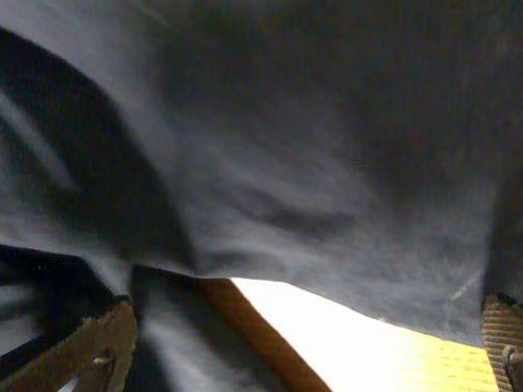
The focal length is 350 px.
Q1. Work out how far the gripper fingertips are from the navy cloth seen at (385, 152).
A) 0.02 meters
B) 0.05 meters
A1. B) 0.05 meters

